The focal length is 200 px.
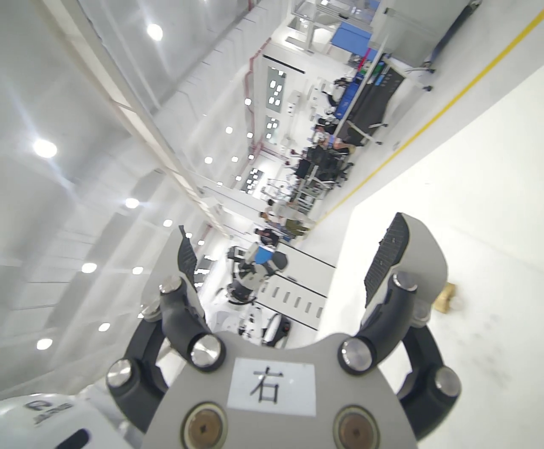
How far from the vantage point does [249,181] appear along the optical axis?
19.782 feet

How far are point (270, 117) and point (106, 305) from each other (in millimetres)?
6105

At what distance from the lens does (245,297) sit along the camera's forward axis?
0.509 meters

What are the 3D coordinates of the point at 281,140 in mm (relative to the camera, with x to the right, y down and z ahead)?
(235, -2121, 6058)

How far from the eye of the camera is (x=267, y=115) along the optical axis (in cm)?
601.4

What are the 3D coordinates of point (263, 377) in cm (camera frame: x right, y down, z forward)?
(-0.3, 4.4, 5.3)

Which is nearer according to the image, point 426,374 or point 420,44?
point 426,374

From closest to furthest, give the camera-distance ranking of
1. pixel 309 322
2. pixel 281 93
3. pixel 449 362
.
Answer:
pixel 449 362 → pixel 309 322 → pixel 281 93

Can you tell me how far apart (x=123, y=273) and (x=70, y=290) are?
1.001 meters

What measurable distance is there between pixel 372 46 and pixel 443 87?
108.2 centimetres

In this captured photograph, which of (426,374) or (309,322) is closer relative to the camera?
(426,374)

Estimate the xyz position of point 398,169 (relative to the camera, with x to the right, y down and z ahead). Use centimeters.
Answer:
(135.3, -46.5, 219.4)

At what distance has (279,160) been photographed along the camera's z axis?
6.062 m

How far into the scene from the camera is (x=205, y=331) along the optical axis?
66mm

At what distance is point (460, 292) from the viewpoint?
10.49 inches

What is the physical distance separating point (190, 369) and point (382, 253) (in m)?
0.090

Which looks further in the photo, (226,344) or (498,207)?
(498,207)

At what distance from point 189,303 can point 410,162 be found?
7.918 feet

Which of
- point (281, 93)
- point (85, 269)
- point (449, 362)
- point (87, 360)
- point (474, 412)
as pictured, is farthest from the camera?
point (281, 93)

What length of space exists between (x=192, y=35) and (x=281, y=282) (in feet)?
13.326

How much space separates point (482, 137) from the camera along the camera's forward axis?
1.098 feet

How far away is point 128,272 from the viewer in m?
4.155

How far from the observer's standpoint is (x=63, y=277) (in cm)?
285.5
